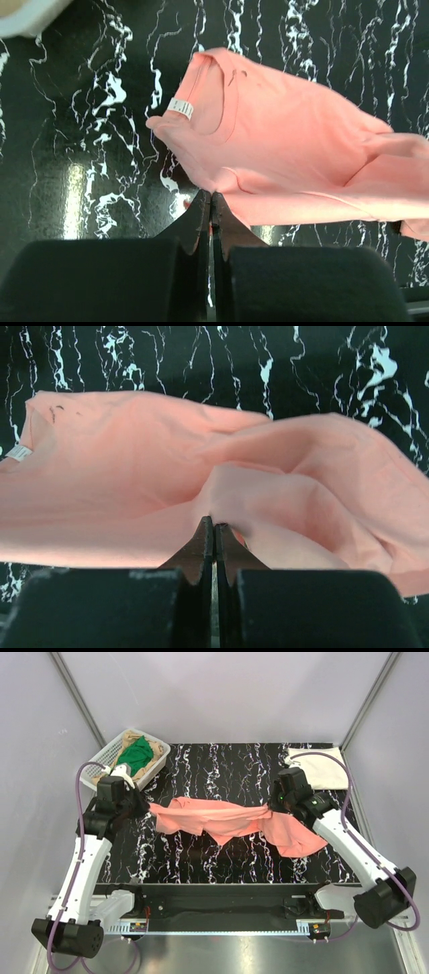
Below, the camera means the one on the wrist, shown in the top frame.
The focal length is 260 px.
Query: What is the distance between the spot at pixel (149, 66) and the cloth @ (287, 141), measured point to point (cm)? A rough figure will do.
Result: 22
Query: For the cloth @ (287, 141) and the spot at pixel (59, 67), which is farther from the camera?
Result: cloth @ (287, 141)
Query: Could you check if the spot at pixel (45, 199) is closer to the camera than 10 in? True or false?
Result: False
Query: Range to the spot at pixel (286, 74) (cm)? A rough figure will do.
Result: 38
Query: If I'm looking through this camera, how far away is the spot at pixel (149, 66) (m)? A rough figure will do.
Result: 0.35
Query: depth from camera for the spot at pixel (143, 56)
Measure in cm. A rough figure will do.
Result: 34
